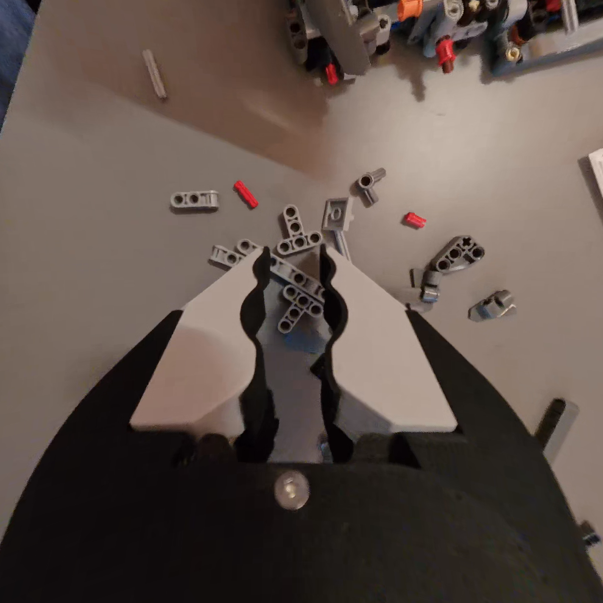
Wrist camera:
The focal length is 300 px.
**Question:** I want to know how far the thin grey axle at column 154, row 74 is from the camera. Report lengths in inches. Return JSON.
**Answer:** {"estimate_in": 5.6}

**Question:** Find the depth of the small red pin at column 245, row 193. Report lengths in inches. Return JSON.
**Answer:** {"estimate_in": 6.0}

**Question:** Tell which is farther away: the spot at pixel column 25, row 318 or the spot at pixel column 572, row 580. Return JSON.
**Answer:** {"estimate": "spot at pixel column 25, row 318"}

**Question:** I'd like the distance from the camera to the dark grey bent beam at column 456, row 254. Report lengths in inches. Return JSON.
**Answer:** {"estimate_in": 6.1}

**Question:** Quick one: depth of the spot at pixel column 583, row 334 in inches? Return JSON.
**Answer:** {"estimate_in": 6.6}

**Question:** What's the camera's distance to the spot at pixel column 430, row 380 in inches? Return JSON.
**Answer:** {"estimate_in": 2.9}

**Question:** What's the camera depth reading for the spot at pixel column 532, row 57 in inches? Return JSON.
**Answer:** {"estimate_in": 5.4}

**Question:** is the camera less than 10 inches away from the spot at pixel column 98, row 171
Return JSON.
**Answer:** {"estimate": true}

